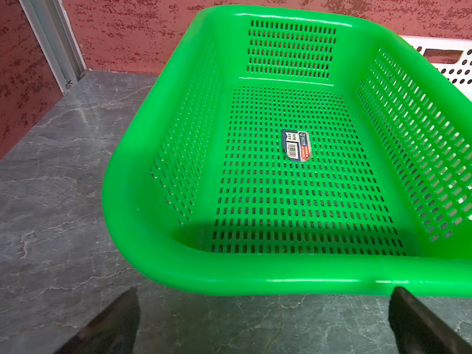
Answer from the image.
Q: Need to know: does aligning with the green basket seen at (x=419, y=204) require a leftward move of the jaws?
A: no
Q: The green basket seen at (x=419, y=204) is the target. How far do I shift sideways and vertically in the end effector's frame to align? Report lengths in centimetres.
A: right by 14.2 cm / down by 5.0 cm
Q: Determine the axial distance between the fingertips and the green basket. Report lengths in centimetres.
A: roughly 12.4 cm
